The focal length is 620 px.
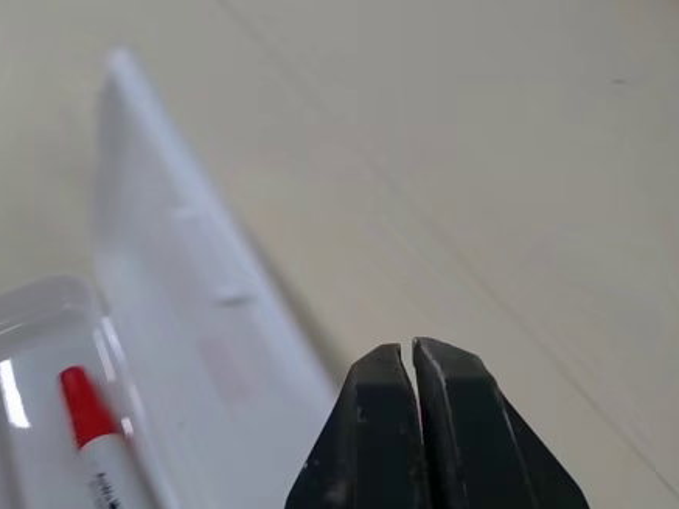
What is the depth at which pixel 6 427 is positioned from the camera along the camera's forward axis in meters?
0.205

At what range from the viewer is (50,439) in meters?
0.201

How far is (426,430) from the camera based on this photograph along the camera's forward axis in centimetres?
7.5

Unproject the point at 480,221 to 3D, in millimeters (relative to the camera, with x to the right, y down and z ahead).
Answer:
(63, -14, 272)

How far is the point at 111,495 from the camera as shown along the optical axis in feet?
0.586

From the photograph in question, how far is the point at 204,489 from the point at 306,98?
0.216 m

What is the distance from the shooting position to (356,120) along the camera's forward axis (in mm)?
317

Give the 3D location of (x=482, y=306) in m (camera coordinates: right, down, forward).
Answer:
(0.057, 0.021, 0.242)

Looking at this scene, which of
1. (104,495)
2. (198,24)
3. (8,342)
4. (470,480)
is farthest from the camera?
(198,24)

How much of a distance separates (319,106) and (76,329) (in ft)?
0.550

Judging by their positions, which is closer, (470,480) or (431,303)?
(470,480)

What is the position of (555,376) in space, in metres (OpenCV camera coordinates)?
(0.080, 0.045, 0.222)

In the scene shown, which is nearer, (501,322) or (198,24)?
(501,322)

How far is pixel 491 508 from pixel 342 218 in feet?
0.715

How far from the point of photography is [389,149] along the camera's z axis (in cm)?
30.3

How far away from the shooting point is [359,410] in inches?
2.84

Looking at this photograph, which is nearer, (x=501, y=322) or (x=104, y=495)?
(x=104, y=495)

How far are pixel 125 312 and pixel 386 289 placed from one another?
0.100m

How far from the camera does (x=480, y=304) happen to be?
24.3cm

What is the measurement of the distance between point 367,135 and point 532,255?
103 millimetres

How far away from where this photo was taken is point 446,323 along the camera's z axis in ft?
0.778

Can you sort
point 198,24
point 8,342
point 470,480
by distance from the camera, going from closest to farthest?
point 470,480 < point 8,342 < point 198,24

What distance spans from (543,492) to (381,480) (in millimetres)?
17
